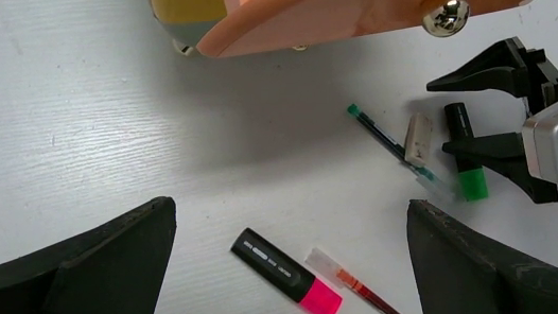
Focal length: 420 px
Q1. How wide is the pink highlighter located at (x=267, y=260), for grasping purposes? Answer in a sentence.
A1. A grasp on the pink highlighter located at (x=267, y=260) requires a jaw opening of about 2.6 cm.

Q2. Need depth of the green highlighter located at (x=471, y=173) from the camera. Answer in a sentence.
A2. The green highlighter located at (x=471, y=173) appears at a camera distance of 42.9 cm.

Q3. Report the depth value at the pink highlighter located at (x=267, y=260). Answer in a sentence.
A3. The z-distance from the camera to the pink highlighter located at (x=267, y=260) is 34.4 cm.

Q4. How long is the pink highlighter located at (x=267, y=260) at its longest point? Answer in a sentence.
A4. The actual length of the pink highlighter located at (x=267, y=260) is close to 10.4 cm.

